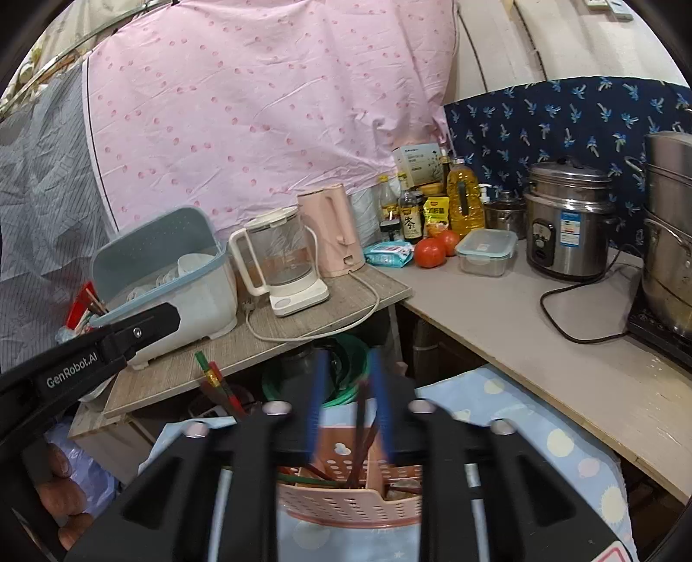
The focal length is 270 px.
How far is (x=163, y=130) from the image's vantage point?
1.755 feet

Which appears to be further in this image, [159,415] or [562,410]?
[159,415]

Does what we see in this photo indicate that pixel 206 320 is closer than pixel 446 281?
Yes

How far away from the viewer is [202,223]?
0.591 m

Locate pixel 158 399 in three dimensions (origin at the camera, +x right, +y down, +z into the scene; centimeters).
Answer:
(-39.9, 23.0, 42.9)

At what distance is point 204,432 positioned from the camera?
0.212ft

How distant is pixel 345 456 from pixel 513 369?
28.1 cm

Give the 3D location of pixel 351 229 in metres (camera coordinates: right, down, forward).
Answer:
(0.009, -0.153, 0.661)

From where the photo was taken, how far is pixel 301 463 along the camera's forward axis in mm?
66

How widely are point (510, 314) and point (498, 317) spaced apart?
1.08 inches

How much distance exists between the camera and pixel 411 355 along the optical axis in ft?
2.745

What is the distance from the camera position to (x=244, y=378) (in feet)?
2.558

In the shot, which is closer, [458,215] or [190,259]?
[190,259]

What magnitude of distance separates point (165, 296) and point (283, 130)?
581mm

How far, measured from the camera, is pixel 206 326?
550mm

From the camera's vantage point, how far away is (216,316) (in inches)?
21.70

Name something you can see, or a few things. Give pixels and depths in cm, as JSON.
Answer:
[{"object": "red-and-green chopstick", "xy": [212, 371], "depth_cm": 22.8}, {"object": "basket", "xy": [346, 500], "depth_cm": 17.5}]

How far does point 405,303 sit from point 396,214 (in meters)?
0.427
